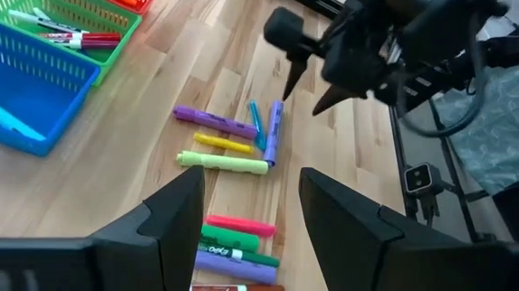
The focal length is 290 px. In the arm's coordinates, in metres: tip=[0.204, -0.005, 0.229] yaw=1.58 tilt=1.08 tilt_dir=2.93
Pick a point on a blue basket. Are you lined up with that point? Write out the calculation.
Blue basket: at (34, 79)
Where the gripper would land if lowered straight down: below the picture
Error right in the picture ≈ -0.177 m
Error up in the picture ≈ 0.212 m
Picture right, in the arm's axes = (cos(yaw), sin(yaw)) = (cos(1.58), sin(1.58)) = (-0.009, 1.000)
Picture up, in the arm's axes = (-sin(yaw), cos(yaw)) = (-1.000, -0.009)
Move = error right · picture right + error up · picture up = -0.177 · (-0.009, 1.000) + 0.212 · (-1.000, -0.009) = (-0.210, -0.179) m
Goal = tip + move = (0.204, -0.005) + (-0.210, -0.179) = (-0.006, -0.184) m
Length of the move = √((-0.210)² + (-0.179)²) = 0.276 m
Lined up (within 0.02 m)? 0.276 ≥ 0.02, so no
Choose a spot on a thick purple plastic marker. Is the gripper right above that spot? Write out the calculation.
Thick purple plastic marker: at (270, 154)
Where the gripper would land if lowered straight down: below the picture
Error right in the picture ≈ 0.132 m
Error up in the picture ≈ 0.178 m
Picture right, in the arm's axes = (cos(yaw), sin(yaw)) = (cos(1.58), sin(1.58)) = (-0.009, 1.000)
Picture up, in the arm's axes = (-sin(yaw), cos(yaw)) = (-1.000, -0.009)
Move = error right · picture right + error up · picture up = 0.132 · (-0.009, 1.000) + 0.178 · (-1.000, -0.009) = (-0.179, 0.130) m
Goal = tip + move = (0.204, -0.005) + (-0.179, 0.130) = (0.025, 0.125) m
Length of the move = √((-0.179)² + 0.130²) = 0.221 m
Lined up (within 0.02 m)? 0.221 ≥ 0.02, so no
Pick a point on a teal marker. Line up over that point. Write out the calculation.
Teal marker: at (256, 117)
Where the gripper would land if lowered straight down: below the picture
Error right in the picture ≈ 0.116 m
Error up in the picture ≈ 0.245 m
Picture right, in the arm's axes = (cos(yaw), sin(yaw)) = (cos(1.58), sin(1.58)) = (-0.009, 1.000)
Picture up, in the arm's axes = (-sin(yaw), cos(yaw)) = (-1.000, -0.009)
Move = error right · picture right + error up · picture up = 0.116 · (-0.009, 1.000) + 0.245 · (-1.000, -0.009) = (-0.246, 0.114) m
Goal = tip + move = (0.204, -0.005) + (-0.246, 0.114) = (-0.042, 0.109) m
Length of the move = √((-0.246)² + 0.114²) = 0.271 m
Lined up already (within 0.02 m)? 0.271 ≥ 0.02, so no
